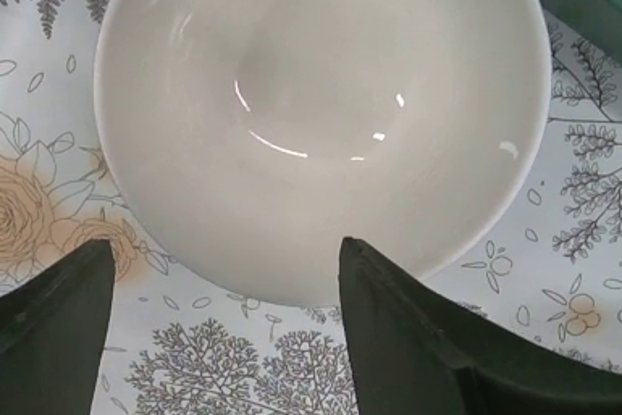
Looking at this image, would you say the gripper sits to the right of the white bowl at <323, 47>? True or false? -> False
Is it true that advancing the gripper 0.07 meters would make its fingertips overshoot the white bowl at <323, 47>? True or false? -> False
